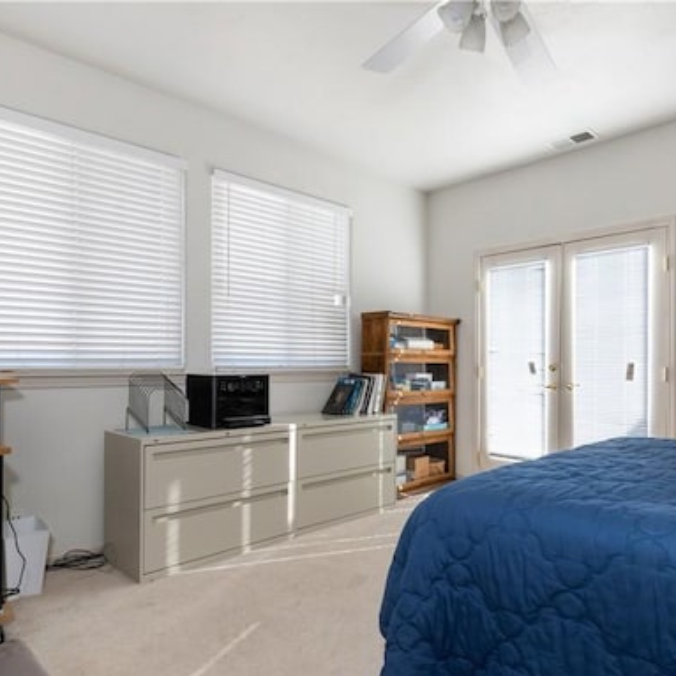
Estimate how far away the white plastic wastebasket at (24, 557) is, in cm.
238.9
